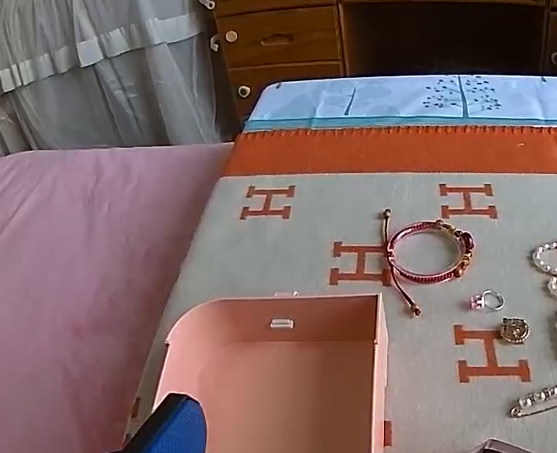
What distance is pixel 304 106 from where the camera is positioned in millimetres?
569

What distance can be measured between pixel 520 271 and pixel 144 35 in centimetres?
117.0

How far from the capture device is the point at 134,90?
53.50 inches

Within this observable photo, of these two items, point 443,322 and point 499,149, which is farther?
point 499,149

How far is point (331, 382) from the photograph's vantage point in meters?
0.30

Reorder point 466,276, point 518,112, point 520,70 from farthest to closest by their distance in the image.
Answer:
1. point 520,70
2. point 518,112
3. point 466,276

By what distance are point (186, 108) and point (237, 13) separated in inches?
11.89

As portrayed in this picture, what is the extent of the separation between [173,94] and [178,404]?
4.341 feet

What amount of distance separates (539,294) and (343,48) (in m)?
1.03

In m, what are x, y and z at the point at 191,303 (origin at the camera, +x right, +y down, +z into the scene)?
(-0.069, 0.058, 0.386)

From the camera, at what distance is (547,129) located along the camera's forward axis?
445mm

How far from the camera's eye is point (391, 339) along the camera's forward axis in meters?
0.32

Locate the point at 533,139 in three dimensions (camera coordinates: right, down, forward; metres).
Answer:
(0.242, -0.088, 0.438)

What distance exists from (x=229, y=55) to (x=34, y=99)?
0.64 metres

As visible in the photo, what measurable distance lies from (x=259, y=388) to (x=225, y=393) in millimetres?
24

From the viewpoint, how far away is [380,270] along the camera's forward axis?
365 mm

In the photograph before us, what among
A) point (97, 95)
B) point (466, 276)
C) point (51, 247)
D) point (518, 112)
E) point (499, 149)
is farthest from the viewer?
point (97, 95)

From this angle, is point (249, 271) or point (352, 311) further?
point (249, 271)

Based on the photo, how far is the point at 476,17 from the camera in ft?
3.85

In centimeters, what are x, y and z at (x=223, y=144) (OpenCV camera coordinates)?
(-8.9, -12.8, 78.5)

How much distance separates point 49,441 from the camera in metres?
0.47

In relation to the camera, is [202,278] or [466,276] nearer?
[466,276]

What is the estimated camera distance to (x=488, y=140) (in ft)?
1.48
